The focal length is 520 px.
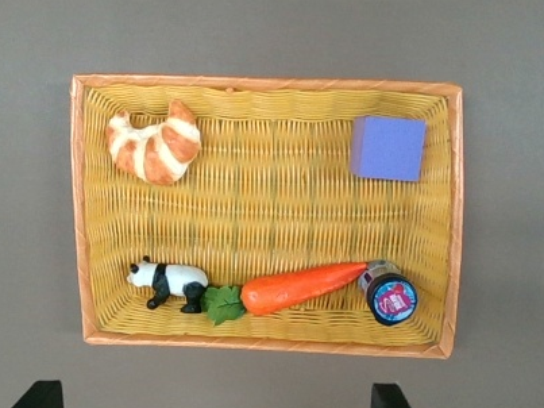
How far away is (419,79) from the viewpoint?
1.930 ft

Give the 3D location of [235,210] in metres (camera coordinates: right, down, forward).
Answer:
(-0.042, 0.007, 0.598)

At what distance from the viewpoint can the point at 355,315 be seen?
0.60 metres

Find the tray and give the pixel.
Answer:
[265,84]

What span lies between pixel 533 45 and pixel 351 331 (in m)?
0.37

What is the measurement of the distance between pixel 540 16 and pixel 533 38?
0.077 ft

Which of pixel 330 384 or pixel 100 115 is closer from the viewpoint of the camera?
pixel 100 115

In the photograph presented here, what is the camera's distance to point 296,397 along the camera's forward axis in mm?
624

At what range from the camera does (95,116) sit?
0.55 m

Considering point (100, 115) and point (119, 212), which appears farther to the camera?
point (119, 212)

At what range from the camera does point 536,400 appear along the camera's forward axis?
626mm

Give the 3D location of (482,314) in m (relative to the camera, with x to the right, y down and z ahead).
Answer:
(0.245, 0.128, 0.615)

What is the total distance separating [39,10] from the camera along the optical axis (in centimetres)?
57.8

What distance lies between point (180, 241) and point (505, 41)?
1.391ft

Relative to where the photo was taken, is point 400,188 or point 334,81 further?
point 400,188

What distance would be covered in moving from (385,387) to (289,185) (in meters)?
0.46

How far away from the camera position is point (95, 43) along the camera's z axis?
582 millimetres

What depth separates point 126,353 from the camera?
0.62m
